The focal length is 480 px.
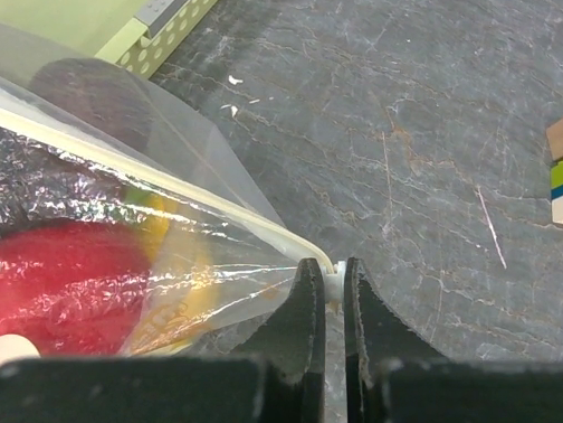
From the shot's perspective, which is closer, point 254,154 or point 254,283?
point 254,283

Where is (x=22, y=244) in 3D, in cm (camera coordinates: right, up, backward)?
(-8.3, -1.1, -16.9)

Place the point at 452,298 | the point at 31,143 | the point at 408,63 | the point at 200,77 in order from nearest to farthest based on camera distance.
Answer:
the point at 31,143, the point at 452,298, the point at 200,77, the point at 408,63

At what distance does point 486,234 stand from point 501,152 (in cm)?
7.5

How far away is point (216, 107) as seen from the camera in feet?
1.201

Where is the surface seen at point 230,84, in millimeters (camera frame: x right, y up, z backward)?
(-37, 96, -372)

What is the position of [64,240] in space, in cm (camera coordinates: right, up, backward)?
(-7.0, -0.9, -16.8)

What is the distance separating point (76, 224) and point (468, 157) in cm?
31.2

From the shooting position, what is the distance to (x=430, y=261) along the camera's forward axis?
35.4cm

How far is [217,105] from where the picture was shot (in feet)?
1.201

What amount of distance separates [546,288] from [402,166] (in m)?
0.151

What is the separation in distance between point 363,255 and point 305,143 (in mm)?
95

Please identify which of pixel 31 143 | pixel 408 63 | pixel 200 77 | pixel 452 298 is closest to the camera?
pixel 31 143

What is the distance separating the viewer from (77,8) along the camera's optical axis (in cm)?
37.1

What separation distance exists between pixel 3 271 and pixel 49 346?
0.095 ft

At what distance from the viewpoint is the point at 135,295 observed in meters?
0.171

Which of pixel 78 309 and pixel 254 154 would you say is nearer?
pixel 78 309

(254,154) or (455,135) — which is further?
(455,135)

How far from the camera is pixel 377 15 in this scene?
407mm

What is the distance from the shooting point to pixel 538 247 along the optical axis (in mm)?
368

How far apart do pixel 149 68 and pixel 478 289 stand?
285mm

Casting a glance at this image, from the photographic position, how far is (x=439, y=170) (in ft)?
1.230

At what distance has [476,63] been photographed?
40.8 centimetres
